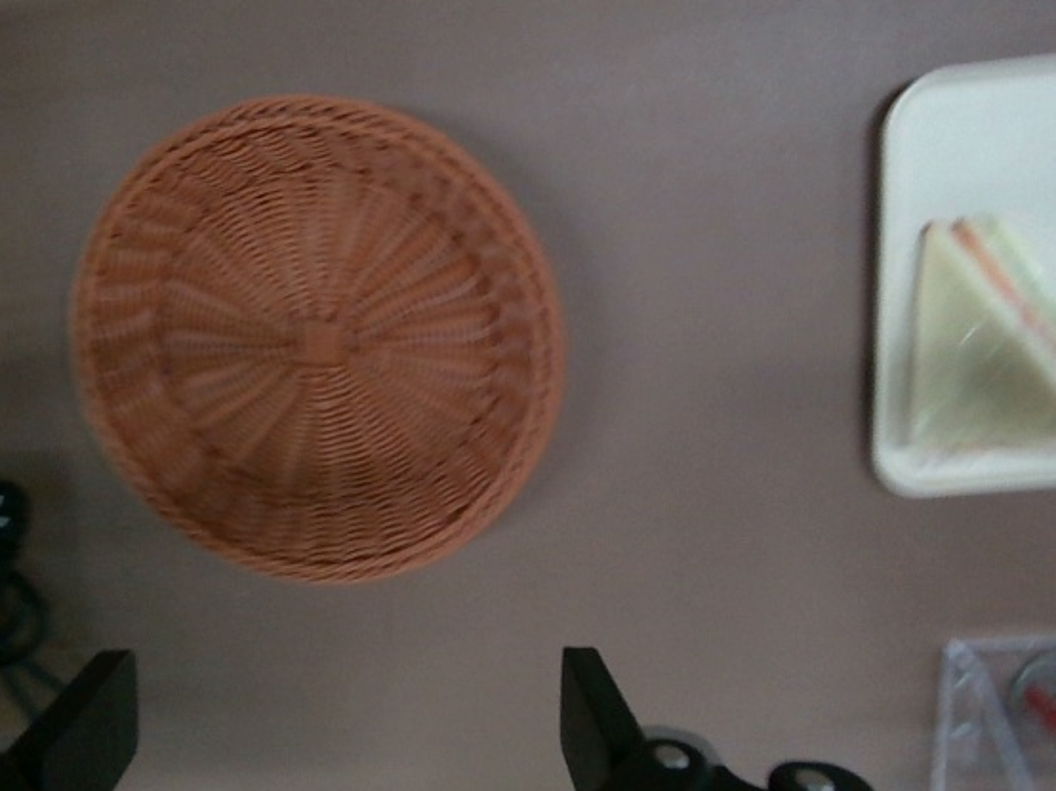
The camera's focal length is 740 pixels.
How wide should I open the fingers to get around the round reddish-brown basket? In inches, please. 11.5 inches.
How far off is the sandwich from whoever took this picture? In inches, please. 18.4 inches.
